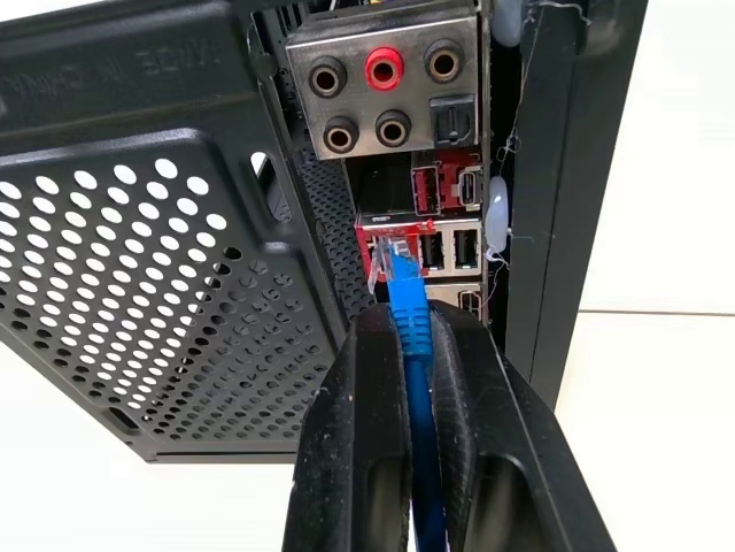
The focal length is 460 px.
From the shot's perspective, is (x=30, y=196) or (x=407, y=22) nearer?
(x=407, y=22)

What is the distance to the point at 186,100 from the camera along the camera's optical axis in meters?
0.090

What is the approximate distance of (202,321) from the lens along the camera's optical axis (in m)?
0.140

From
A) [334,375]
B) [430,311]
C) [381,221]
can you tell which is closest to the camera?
[334,375]

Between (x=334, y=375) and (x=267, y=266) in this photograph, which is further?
(x=267, y=266)

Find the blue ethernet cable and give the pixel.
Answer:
(409, 335)

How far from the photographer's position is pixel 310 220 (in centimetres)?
11.2

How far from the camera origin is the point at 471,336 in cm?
7.5

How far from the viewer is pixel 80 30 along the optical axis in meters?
0.081

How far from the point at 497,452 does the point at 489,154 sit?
0.217 ft

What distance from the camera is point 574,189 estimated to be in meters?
0.094

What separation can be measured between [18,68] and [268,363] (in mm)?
105

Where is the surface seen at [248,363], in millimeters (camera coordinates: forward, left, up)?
(157, 39, -31)

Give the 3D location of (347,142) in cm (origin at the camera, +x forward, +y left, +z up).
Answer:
(9.9, 0.3, 2.9)

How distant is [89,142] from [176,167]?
0.77 inches

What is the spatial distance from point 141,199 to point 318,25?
5.7 cm

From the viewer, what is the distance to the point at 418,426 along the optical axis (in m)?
0.077

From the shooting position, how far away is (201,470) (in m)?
0.224
